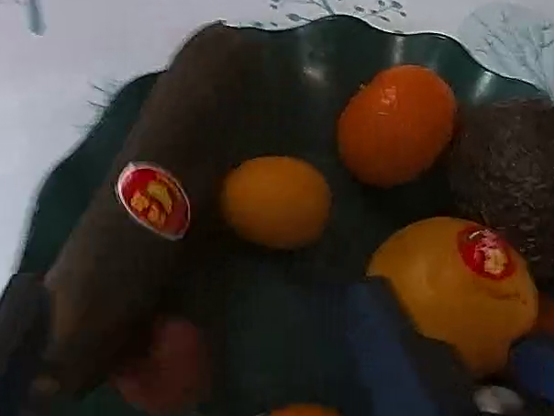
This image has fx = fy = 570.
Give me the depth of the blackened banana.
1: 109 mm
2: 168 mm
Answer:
2
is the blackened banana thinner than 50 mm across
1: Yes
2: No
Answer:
1
